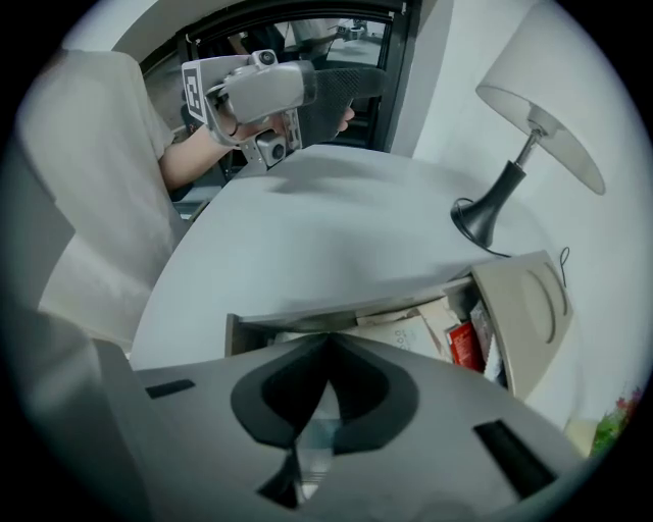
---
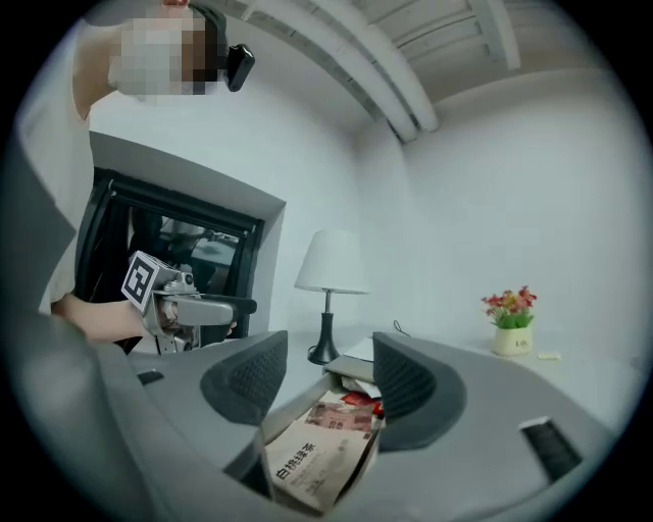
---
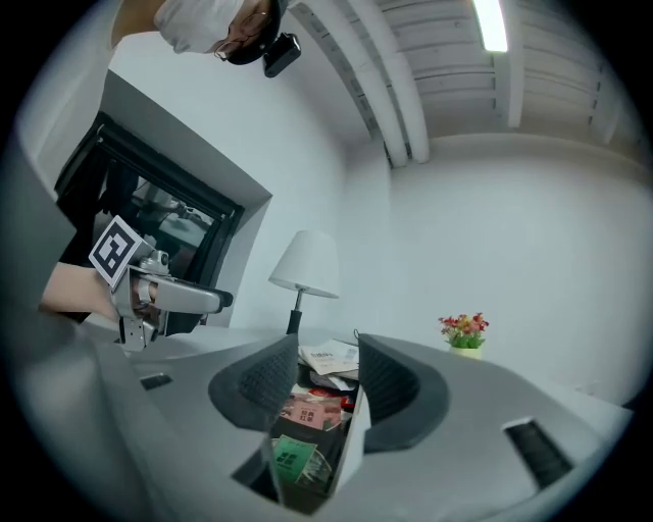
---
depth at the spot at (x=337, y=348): 31.9 cm
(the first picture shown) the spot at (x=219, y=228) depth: 19.4 cm
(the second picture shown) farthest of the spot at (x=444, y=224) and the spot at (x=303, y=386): The spot at (x=444, y=224)
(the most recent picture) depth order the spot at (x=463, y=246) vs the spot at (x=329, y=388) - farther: The spot at (x=463, y=246)
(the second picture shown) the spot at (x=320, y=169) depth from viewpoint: 94.2 cm
